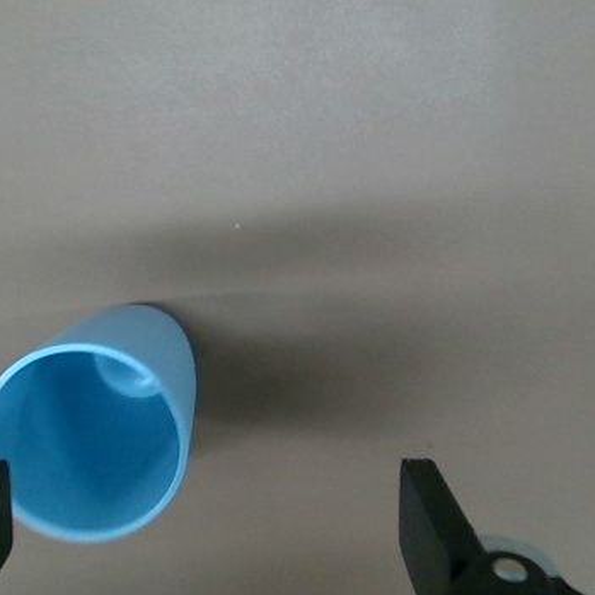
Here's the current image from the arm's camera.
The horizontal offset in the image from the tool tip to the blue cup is 6.9 centimeters left.
